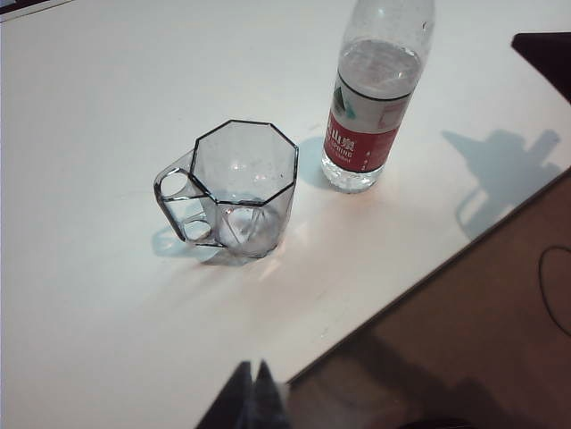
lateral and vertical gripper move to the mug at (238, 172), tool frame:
41 millimetres to the left, 58 millimetres down
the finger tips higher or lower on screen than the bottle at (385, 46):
lower
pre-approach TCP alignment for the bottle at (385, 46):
72 millimetres to the right, 45 millimetres up
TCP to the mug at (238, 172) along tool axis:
262 millimetres
